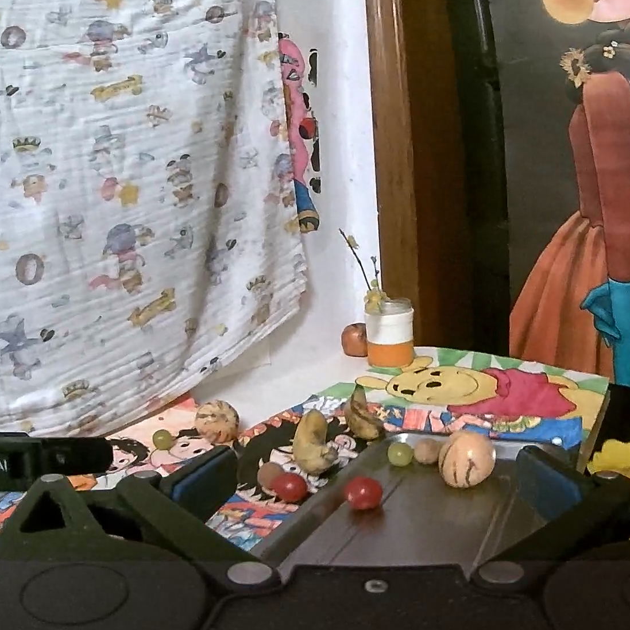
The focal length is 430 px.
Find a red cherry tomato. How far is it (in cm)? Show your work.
Position in the image: (363, 491)
Opposite edges: (344, 494), (382, 494)
Size in the image = 382 - 344 = 38 px
Actual size: about 3.3 cm
Depth = focal length * actual size / size in the image = 430 * 3.3 / 38 = 37.3 cm
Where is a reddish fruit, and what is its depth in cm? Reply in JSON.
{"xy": [354, 339], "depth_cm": 76.9}
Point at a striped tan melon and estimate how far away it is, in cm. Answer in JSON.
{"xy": [466, 459], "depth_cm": 35.9}
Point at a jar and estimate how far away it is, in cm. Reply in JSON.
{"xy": [390, 336], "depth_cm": 69.6}
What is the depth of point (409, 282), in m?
0.768
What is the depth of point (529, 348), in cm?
89.1
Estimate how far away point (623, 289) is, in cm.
73.6
